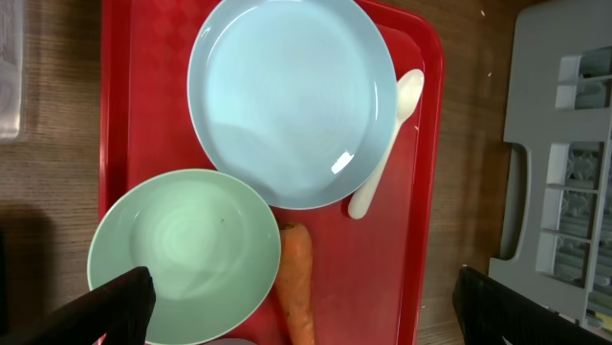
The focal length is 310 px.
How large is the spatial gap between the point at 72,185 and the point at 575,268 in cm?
47.6

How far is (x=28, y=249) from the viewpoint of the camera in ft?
0.673

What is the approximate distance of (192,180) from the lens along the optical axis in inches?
8.78

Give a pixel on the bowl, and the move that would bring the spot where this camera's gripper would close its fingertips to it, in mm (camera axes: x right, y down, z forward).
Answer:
[182,254], offset (-96, 29, 147)

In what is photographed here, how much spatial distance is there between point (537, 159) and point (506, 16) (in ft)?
0.590

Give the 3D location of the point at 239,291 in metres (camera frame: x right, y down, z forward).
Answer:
(-0.052, 0.091, 0.238)

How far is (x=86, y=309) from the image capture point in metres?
0.068

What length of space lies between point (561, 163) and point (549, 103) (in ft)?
0.234

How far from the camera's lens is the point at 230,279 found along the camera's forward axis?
25.0 cm

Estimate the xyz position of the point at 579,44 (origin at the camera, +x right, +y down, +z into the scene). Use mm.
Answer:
(297, -140, 334)

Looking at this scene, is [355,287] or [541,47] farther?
[541,47]

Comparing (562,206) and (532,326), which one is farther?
(562,206)

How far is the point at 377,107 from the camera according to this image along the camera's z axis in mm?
296

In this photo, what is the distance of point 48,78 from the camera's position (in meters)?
0.201

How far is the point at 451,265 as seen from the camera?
0.380 metres

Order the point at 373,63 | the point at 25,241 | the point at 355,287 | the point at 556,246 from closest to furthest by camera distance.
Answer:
the point at 25,241 < the point at 373,63 < the point at 355,287 < the point at 556,246

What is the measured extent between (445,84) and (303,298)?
272mm

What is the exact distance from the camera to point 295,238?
0.241 meters
